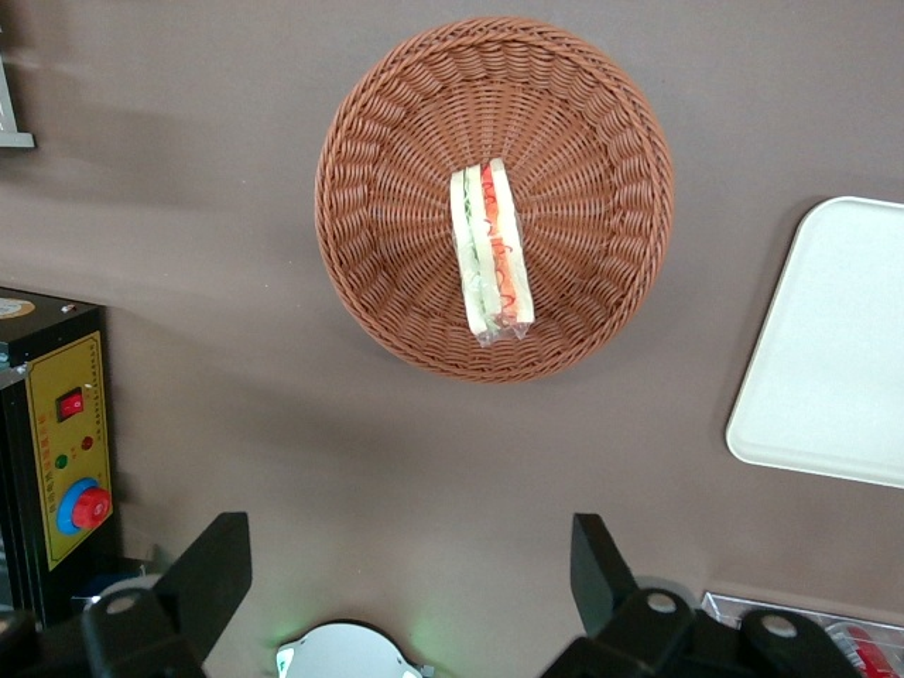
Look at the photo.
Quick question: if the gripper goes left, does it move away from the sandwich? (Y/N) Y
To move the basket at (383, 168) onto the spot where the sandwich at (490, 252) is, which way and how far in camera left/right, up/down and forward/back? Right by 92 mm, then down by 86 mm, then back by 64 mm
